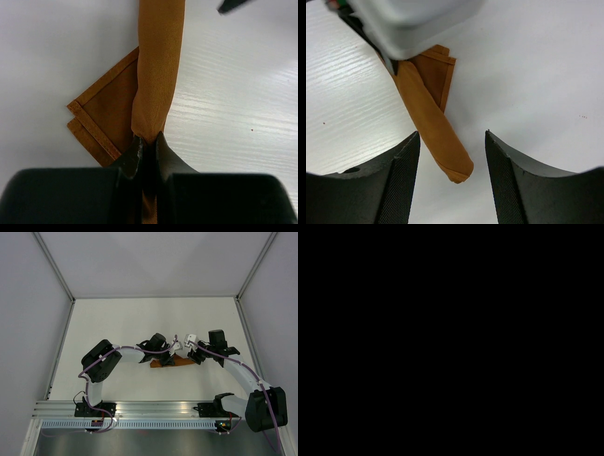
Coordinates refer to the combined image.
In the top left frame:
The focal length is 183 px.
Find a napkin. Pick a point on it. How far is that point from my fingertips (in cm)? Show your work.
Where the fingertips would meet: pixel (149, 135), depth ≈ 14.9 cm
Napkin: pixel (159, 70), depth ≈ 13.3 cm
Ahead = object depth - fingertip depth = 13.3 - 14.9 = -1.6 cm
Right of the fingertips ≈ 0.7 cm
Down from the fingertips ≈ -5.0 cm
Distance = √(ahead² + right² + down²) = √((-1.6)² + 0.7² + (-5.0)²) = 5.3 cm
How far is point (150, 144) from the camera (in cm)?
12.2
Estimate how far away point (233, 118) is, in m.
0.179
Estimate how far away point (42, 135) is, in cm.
14.3
